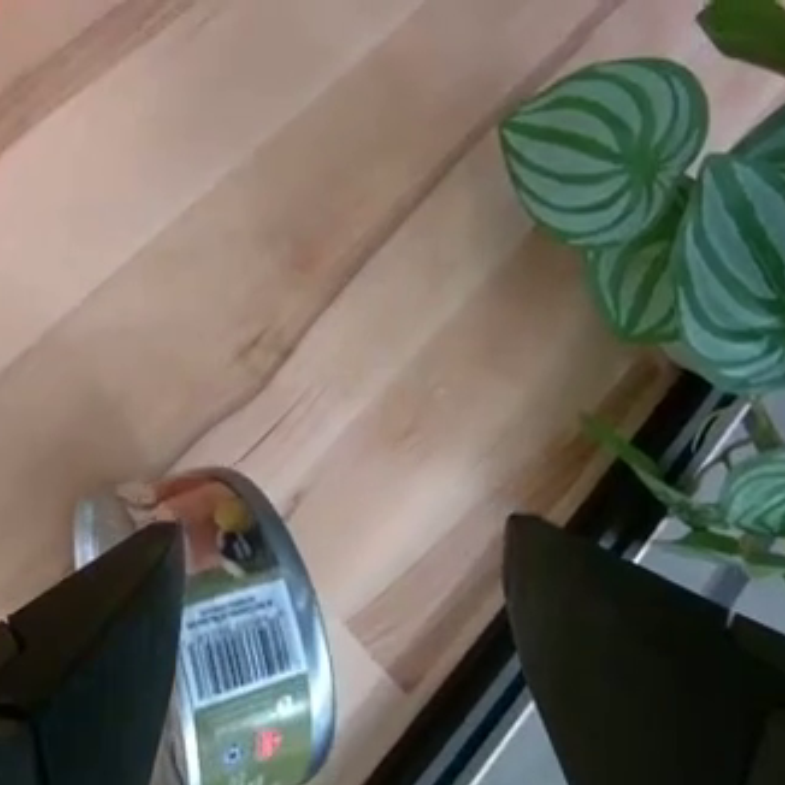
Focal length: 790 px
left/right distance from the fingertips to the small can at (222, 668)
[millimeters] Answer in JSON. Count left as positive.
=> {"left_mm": 24}
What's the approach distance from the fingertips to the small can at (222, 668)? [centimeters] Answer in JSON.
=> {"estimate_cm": 3.7}
